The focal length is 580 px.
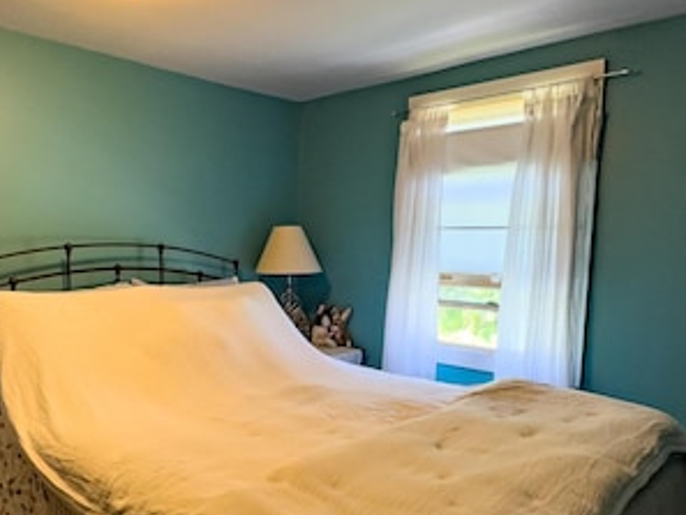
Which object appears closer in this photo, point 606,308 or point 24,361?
point 24,361

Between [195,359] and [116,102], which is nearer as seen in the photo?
[195,359]

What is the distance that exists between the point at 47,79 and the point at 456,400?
237 centimetres

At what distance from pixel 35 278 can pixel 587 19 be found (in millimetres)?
2766

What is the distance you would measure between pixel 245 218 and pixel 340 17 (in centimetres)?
147

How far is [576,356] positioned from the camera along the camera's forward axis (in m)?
2.92

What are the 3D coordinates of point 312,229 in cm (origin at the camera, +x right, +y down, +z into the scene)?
(-26, -17, 401)

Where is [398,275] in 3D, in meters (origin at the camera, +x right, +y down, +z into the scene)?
(0.27, 0.13, 3.47)

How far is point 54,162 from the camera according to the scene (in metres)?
2.70

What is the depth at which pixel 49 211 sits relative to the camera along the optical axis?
2.68 metres

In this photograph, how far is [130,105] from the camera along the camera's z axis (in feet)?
10.0

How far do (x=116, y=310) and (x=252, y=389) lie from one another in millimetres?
660

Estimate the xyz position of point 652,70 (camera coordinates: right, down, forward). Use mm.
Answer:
(1270, -776, 2853)

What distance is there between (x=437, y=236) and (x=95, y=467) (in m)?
2.40

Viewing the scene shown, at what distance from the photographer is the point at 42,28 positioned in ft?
8.39

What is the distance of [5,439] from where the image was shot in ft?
5.62

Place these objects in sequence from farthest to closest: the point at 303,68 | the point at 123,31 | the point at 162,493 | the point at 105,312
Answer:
the point at 303,68, the point at 123,31, the point at 105,312, the point at 162,493

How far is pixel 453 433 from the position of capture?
5.32ft

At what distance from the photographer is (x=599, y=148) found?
2.96 m

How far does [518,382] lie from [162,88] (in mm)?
2407

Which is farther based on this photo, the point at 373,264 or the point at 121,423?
the point at 373,264

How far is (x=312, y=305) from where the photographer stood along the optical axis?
401 centimetres

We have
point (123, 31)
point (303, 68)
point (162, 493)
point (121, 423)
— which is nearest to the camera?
point (162, 493)
